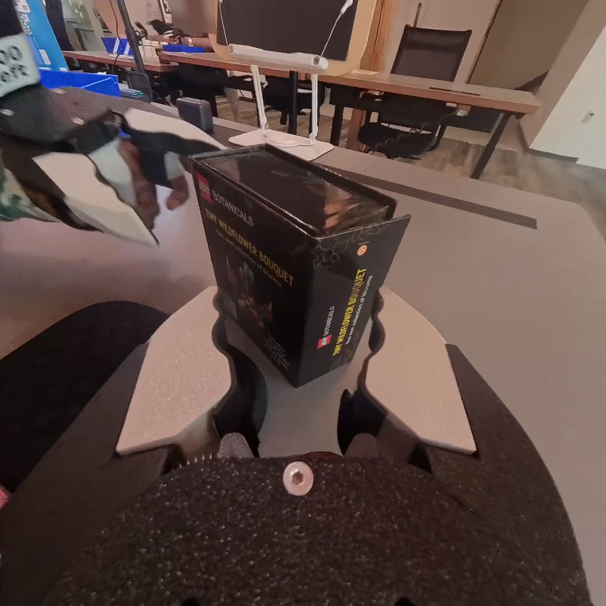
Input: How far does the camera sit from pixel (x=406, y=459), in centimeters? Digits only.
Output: 6.5
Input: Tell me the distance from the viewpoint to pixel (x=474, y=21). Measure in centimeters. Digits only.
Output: 442.9
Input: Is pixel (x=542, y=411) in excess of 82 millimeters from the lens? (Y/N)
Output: Y
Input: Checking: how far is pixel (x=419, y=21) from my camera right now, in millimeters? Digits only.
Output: 4613
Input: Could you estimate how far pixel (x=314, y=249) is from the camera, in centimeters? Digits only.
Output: 10.6
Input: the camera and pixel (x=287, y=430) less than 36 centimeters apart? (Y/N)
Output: Y
